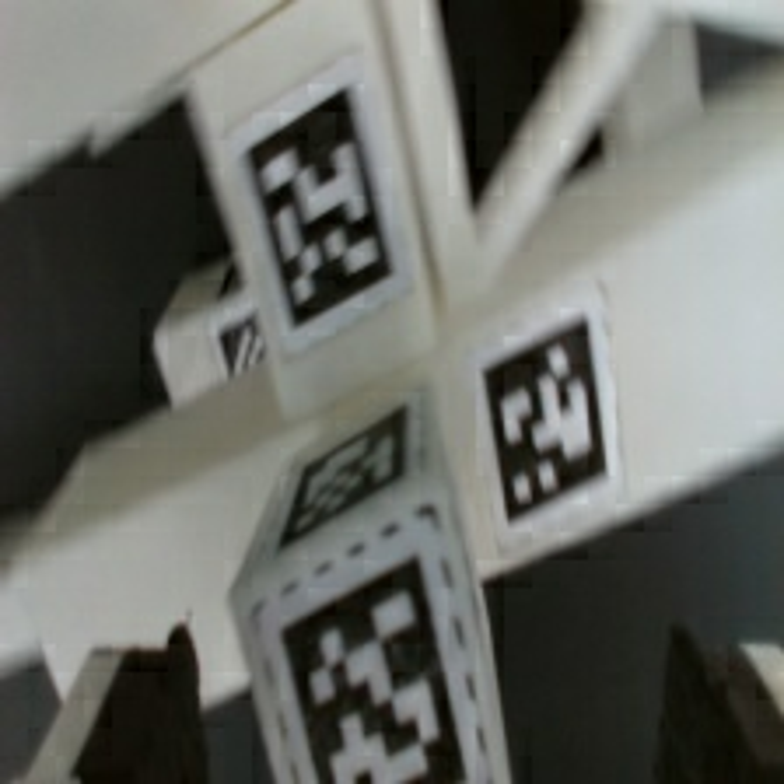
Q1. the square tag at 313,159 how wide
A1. 0.022 m

